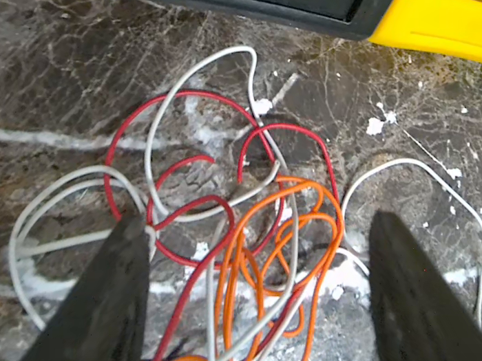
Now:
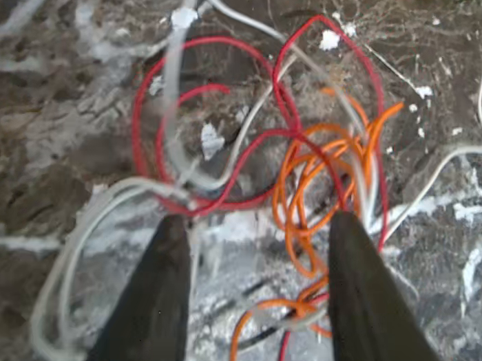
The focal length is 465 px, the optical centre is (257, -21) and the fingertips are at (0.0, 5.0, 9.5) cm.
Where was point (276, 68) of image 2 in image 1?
[332, 150]
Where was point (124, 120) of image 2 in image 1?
[219, 191]
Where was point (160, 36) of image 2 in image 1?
[245, 122]
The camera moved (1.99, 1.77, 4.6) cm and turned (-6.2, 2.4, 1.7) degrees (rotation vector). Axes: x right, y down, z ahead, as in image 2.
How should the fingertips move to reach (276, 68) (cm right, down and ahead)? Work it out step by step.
Match in image 1: (332, 150)
Lens distortion: small
Corrected for the turn = (332, 150) rotated by (6.2, -2.4, -1.7) degrees = (314, 92)
Parallax in x = 314 - 276 = 38 px
Pixels from centre = 314 - 257 = 57 px
Depth = (focal length * move right - pixels from centre * move ahead) / parallax = (465 * 1.99 - 57 * 4.6) / 38 = (925.35 - 262.2) / 38 = 663.15 / 38 = 17.5 cm
Right of the camera ~ 0.7 cm
Down from the camera ~ 3.1 cm
Offset = (right, down, depth) - fingertips = (0.7, 3.1, 17.5) - (0.0, 5.0, 9.5) = (0.7, -1.9, 8.0) cm
Between the fingers? no
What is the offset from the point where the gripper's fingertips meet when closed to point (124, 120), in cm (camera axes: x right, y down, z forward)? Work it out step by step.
Match in image 1: (219, 191)
Lens distortion: small
Corrected for the turn = (219, 191) rotated by (6.2, -2.4, -1.7) degrees = (207, 135)
Parallax in x = 207 - 124 = 83 px
Pixels from centre = 207 - 257 = -50 px
Depth = (focal length * move right - pixels from centre * move ahead) / parallax = (465 * 1.99 - (-50) * 4.6) / 83 = (925.35 - (-230)) / 83 = 1155.35 / 83 = 13.9 cm
Right of the camera ~ -4.0 cm
Down from the camera ~ 4.0 cm
Offset = (right, down, depth) - fingertips = (-4.0, 4.0, 13.9) - (0.0, 5.0, 9.5) = (-4.0, -1.0, 4.4) cm
Between the fingers? no
